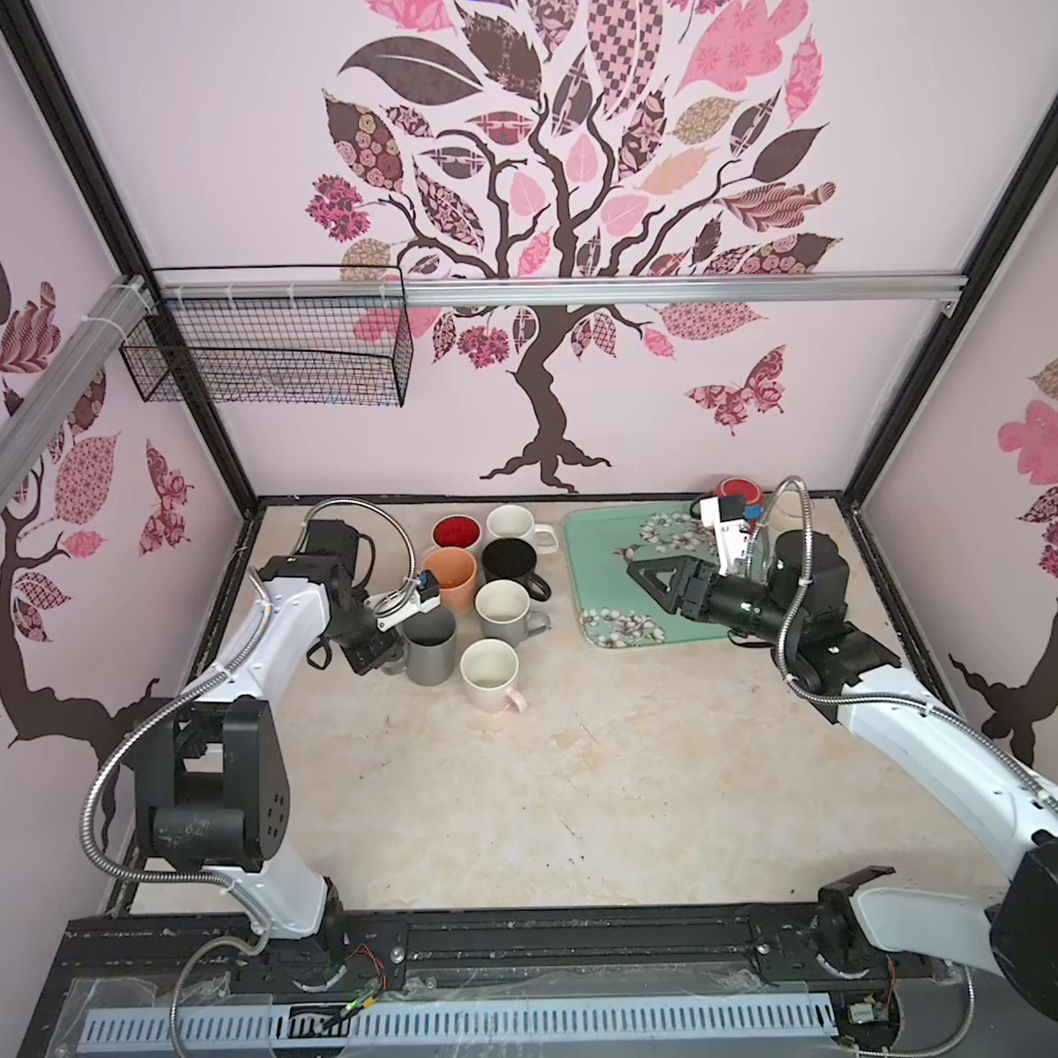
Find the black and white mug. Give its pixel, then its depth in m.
(503, 559), 1.016 m
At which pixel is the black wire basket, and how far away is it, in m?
(342, 333), 0.961 m
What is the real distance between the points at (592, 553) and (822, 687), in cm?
59.2
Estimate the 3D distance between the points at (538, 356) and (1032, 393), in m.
0.696
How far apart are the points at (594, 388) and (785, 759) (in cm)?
66.2
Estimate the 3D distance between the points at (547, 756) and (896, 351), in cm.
88.0
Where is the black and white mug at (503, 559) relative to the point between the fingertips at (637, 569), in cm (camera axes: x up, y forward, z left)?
1.1, 25.0, 16.8
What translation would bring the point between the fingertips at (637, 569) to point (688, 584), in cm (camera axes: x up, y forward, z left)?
-1.5, -8.3, -4.0
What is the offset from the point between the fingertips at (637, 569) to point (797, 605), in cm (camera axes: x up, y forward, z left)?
-3.1, -16.2, -12.4
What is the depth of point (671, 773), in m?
0.899
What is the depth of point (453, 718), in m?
0.952
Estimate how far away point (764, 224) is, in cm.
89.7
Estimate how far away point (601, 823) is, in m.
0.851
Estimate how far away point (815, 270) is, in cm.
95.3
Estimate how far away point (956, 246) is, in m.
0.929
